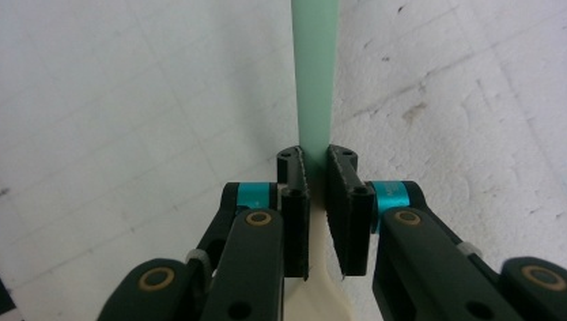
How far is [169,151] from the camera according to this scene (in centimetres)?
13.4

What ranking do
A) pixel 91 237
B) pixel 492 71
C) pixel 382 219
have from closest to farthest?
1. pixel 382 219
2. pixel 492 71
3. pixel 91 237

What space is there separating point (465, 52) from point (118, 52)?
149 mm

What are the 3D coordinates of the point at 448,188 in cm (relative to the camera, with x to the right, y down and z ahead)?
(7.0, 1.2, 12.6)

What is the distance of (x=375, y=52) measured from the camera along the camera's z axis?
123 millimetres

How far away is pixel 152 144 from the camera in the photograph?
13.4 cm

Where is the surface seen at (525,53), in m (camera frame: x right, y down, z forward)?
(0.098, -0.043, 0.118)

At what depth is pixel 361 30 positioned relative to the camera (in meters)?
0.122

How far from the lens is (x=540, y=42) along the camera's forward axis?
0.117 metres

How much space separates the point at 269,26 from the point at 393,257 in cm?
10.4

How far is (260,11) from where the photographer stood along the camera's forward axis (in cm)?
12.5

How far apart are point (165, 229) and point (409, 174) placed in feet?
0.371

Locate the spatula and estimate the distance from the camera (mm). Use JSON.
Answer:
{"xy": [313, 72], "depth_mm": 83}

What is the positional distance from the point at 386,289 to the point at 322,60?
60mm

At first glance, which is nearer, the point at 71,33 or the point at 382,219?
the point at 382,219

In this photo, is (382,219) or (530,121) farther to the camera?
(530,121)

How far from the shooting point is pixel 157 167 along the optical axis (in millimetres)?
135

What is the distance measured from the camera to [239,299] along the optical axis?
1.82 inches
